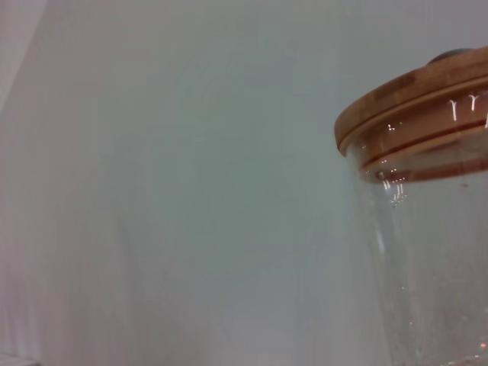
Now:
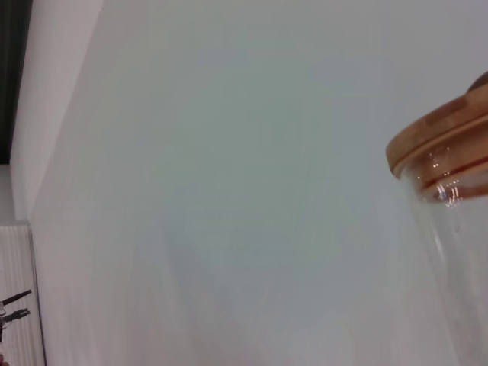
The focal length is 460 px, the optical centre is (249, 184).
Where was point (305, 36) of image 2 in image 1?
[266, 12]
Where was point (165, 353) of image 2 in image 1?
[101, 328]
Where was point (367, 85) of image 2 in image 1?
[324, 66]
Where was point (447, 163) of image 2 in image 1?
[390, 140]
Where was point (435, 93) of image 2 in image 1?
[388, 78]
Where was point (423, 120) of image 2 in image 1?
[371, 95]
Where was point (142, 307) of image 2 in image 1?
[80, 281]
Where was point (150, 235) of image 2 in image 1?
[94, 207]
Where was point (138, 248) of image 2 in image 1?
[80, 221]
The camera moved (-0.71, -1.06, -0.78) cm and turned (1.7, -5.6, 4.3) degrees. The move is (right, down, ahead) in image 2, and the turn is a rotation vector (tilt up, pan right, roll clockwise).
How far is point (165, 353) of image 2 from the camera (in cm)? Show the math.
Same point in image 1: (101, 328)
Lens distortion: small
Without the rotation = (101, 328) rotated by (-1.7, 5.6, -4.3) degrees = (159, 348)
Disparity in x = 159 - 165 = -6 px, too small to triangulate
Depth by eye: about 86.9 cm
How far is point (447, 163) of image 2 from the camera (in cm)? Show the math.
Same point in image 1: (390, 140)
Lens distortion: small
Without the rotation = (390, 140) rotated by (-1.7, 5.6, -4.3) degrees = (437, 140)
Disparity in y = 140 - 163 = -23 px
Pixels from centre = 140 - 184 = -44 px
Depth = (focal length * move down - pixels from centre * move ahead) / disparity = (460 * (-1.06) - (-44) * (-0.78)) / (-23) = (-487.6 - 34.32) / (-23) = -521.92 / (-23) = 22.7 cm
